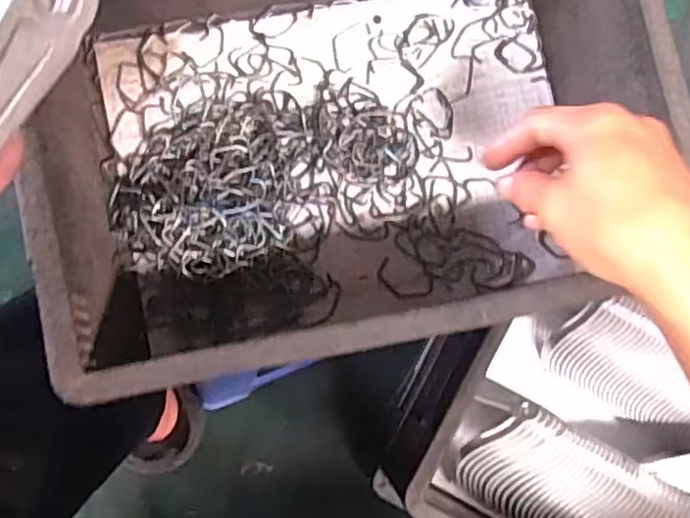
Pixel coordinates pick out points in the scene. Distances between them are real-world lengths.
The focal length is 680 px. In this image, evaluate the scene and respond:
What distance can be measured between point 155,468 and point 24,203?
1.213 ft

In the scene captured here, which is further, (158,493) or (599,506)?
(158,493)

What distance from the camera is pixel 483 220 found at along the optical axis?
45.6cm

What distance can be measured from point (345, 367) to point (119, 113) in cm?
36.0

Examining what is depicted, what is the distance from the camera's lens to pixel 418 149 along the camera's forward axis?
46.1 cm

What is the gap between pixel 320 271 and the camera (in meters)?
0.439

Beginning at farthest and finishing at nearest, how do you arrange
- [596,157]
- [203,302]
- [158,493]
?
1. [158,493]
2. [203,302]
3. [596,157]

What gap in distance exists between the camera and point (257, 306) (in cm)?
42.3

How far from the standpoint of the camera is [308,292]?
43.5 cm

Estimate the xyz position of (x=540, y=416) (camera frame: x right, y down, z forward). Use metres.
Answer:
(0.156, 0.126, 0.543)

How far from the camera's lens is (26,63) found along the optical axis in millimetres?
179

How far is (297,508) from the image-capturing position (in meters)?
0.676

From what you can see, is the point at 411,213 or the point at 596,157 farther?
the point at 411,213

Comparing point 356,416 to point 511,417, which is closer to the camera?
point 511,417

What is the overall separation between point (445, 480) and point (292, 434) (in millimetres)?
176

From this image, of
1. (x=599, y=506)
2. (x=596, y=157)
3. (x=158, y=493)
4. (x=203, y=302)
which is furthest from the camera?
(x=158, y=493)

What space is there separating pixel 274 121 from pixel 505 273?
0.181 meters

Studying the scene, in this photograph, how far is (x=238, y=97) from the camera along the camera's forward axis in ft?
1.466

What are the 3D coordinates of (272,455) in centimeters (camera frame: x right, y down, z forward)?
(-7.3, 19.8, 67.9)

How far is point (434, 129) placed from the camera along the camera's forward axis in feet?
1.525

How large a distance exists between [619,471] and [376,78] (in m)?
0.362

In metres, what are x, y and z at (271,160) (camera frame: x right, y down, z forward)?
(-0.047, -0.063, 0.441)

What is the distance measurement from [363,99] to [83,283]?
22.0 cm
